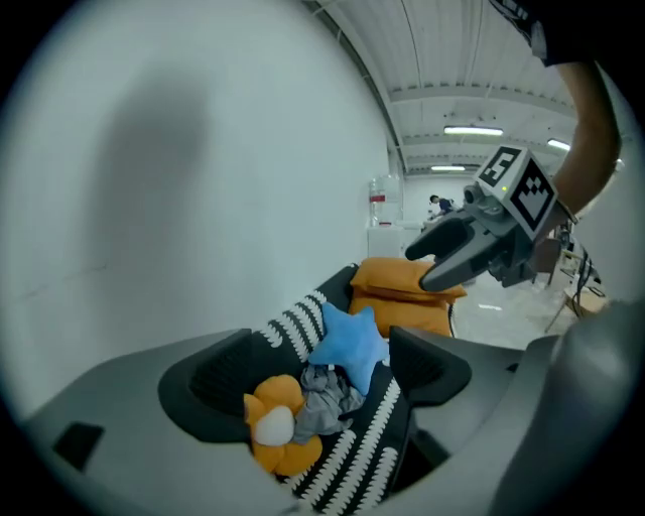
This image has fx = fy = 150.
[INFO] the point at (228,258) z distance from camera: 36.9 centimeters
[INFO] the point at (221,194) z distance from camera: 33.5 centimeters
[INFO] the point at (290,263) depth value: 56.7 centimeters
[INFO] viewer distance to the point at (373,239): 133.5 centimeters
[INFO] lens-to-point at (385,170) distance: 199.5 centimeters
[INFO] camera-to-point at (401,147) distance: 303.0 centimeters
